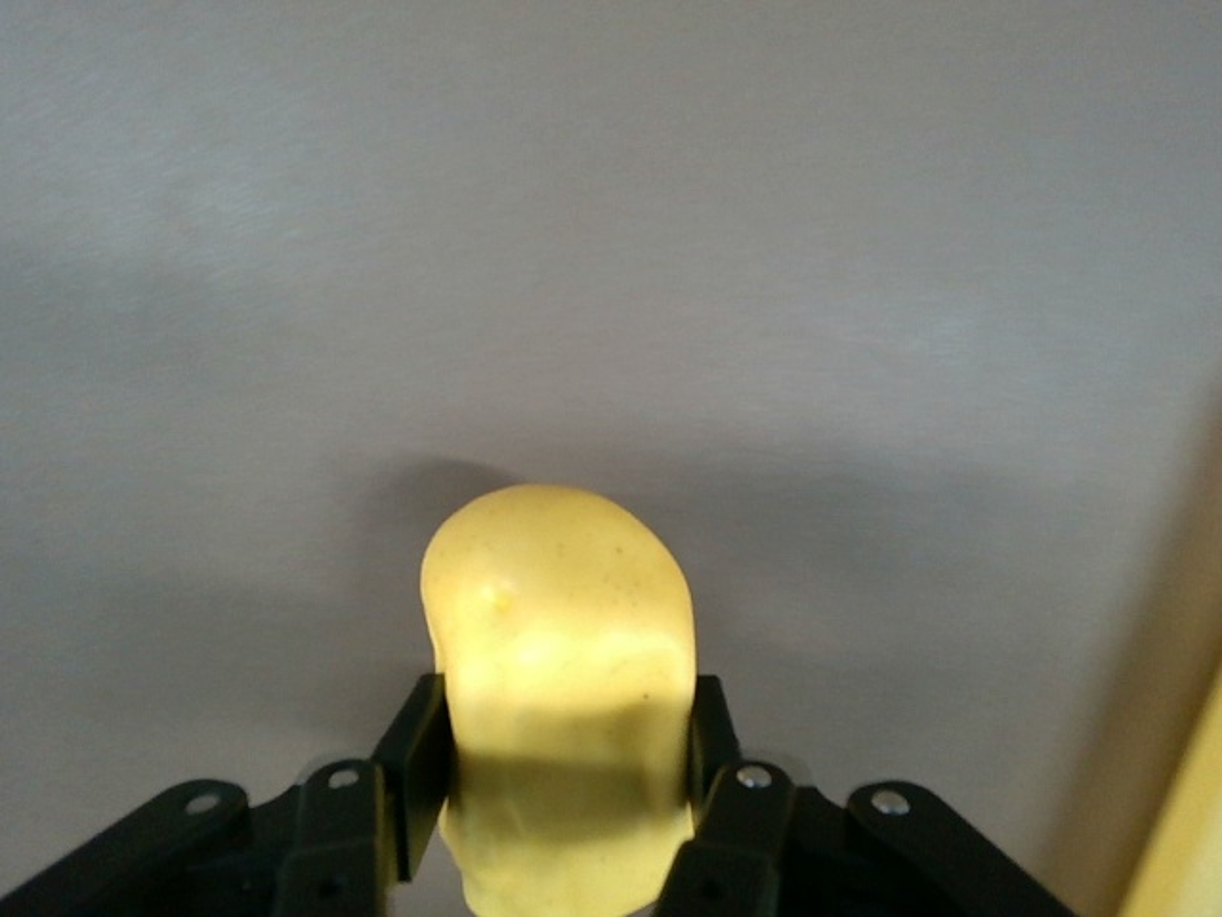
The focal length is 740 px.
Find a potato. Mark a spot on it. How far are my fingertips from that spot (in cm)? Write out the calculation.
Where the fingertips would meet: at (570, 746), depth ≈ 16.4 cm
Potato: at (558, 602), depth ≈ 13.1 cm
Ahead = object depth − fingertip depth = 13.1 − 16.4 = -3.3 cm
Right of the fingertips ≈ 0.0 cm
Down from the fingertips ≈ -3.8 cm
Total distance = √(ahead² + right² + down²) = √((-3.3)² + 0.0² + (-3.8)²) = 5.0 cm
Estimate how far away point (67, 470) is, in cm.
16.8
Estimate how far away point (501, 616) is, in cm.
13.2
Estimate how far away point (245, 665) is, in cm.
17.9
